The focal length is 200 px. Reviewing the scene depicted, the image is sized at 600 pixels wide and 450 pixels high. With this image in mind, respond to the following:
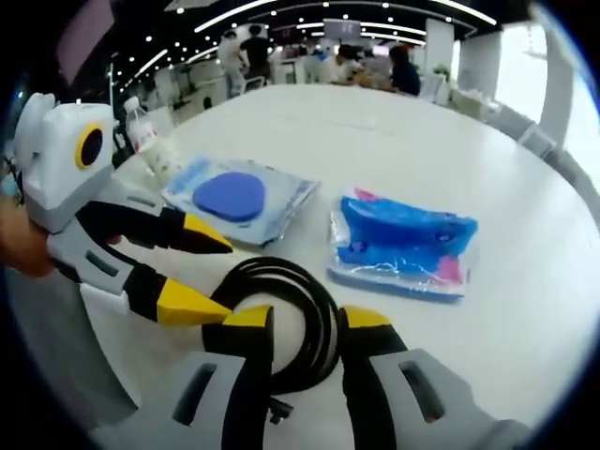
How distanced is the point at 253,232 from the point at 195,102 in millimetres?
5268

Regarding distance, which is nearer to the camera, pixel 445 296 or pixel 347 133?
pixel 445 296

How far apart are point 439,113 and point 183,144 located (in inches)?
33.93

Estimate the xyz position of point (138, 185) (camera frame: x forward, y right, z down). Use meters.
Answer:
(0.315, -0.358, -0.078)

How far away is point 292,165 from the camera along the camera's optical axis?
28.9 cm

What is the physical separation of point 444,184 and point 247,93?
100.9 cm

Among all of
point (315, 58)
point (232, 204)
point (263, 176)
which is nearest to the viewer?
point (232, 204)

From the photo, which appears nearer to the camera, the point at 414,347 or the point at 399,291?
the point at 414,347

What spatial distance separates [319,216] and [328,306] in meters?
0.10

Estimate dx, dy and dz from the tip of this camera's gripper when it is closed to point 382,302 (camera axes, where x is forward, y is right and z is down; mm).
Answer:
(15, 52, 10)

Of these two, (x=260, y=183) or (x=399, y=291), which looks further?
(x=260, y=183)

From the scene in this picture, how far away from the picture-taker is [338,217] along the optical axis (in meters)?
0.17

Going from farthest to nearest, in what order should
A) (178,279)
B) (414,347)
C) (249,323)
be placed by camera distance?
(178,279) > (414,347) > (249,323)

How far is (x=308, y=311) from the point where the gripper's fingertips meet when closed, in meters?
0.02

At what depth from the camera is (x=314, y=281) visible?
5.96 inches

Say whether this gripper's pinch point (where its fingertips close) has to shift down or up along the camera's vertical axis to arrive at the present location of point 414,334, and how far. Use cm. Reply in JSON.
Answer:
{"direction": "down", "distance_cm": 3.3}

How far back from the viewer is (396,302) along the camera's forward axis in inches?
5.55

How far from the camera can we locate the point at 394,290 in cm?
14.8

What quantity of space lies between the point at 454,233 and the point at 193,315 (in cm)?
20.4

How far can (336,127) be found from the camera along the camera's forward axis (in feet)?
1.29

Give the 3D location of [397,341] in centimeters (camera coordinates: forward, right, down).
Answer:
(6.7, 4.0, 5.2)

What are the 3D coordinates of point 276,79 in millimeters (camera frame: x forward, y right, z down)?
(2932, -508, -2584)

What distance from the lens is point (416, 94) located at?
1.72m

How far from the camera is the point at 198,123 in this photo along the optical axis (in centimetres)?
55.9

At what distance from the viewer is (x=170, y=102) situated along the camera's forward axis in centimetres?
333.8

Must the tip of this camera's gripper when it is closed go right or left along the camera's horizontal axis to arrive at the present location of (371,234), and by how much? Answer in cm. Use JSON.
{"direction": "right", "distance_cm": 4.7}

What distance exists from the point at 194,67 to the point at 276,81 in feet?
7.72
